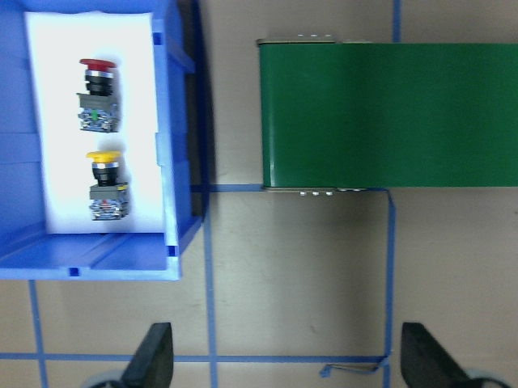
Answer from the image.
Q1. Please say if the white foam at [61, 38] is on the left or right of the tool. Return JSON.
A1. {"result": "left"}

